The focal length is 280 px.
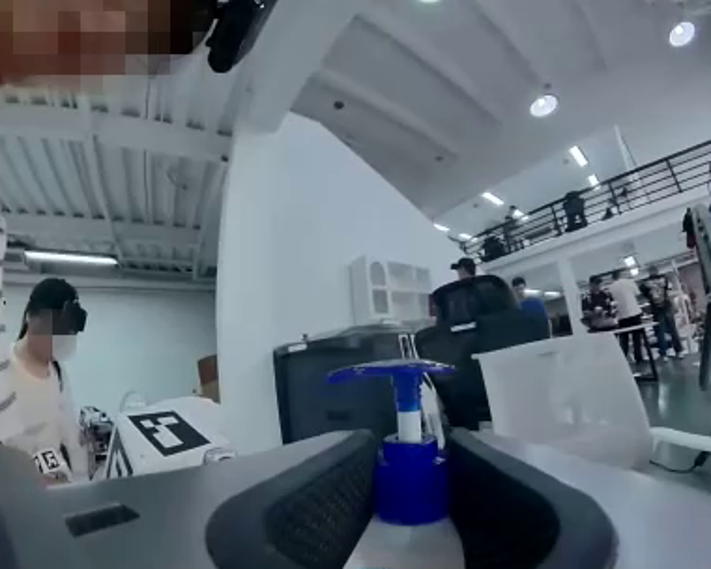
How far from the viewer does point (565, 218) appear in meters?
4.658

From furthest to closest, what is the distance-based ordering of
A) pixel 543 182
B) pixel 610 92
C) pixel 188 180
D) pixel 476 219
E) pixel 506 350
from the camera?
pixel 476 219 → pixel 543 182 → pixel 610 92 → pixel 188 180 → pixel 506 350

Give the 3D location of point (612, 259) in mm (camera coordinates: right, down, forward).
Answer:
(4868, -529, 4056)

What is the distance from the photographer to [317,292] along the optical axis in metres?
2.590

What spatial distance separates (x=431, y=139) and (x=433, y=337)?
243.04 inches

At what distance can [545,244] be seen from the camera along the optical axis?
184.45 inches

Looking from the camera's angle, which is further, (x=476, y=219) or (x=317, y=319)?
(x=476, y=219)

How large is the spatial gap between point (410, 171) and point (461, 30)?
10.974ft

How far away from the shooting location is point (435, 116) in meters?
5.464

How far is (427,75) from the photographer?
181.51 inches

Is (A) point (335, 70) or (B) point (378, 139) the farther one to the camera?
(B) point (378, 139)

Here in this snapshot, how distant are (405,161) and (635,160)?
4986 millimetres

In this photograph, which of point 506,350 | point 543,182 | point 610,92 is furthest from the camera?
point 543,182

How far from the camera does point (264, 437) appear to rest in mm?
1242

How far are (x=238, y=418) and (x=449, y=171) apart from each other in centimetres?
674.6

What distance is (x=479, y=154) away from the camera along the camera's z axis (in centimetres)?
570.0

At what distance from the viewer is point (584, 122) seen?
12.974 feet

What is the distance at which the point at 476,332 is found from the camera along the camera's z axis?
85.8 centimetres

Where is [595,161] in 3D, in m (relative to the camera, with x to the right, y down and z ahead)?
(4.840, -2.638, 4.299)

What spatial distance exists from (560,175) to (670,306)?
3570mm

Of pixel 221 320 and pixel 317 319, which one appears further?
pixel 317 319

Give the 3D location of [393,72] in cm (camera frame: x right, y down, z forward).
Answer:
(57.1, -400.1, 460.8)

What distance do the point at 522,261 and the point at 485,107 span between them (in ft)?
10.923
